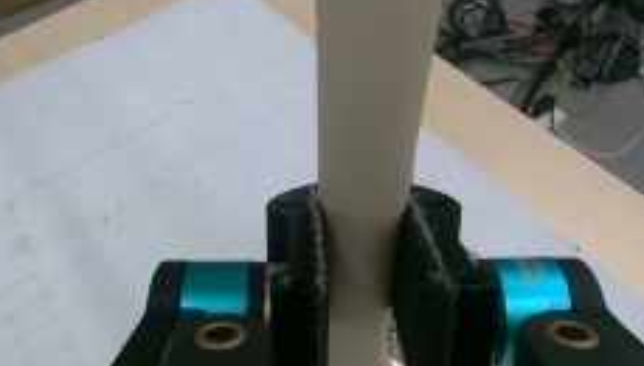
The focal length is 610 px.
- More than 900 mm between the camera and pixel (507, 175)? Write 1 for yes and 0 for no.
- 0
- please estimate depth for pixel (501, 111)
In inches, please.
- 17.8 in
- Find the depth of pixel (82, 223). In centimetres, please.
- 39.2 cm
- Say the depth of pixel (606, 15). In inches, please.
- 58.5 in
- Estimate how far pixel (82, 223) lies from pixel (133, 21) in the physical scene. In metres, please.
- 0.244 m
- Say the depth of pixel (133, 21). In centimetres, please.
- 56.2 cm
